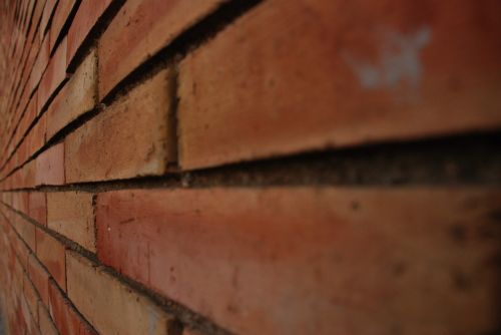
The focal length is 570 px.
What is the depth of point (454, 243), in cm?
27.0
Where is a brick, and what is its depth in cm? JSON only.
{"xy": [126, 137], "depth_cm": 51.3}
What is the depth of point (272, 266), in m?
0.348
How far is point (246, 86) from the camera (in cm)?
36.0
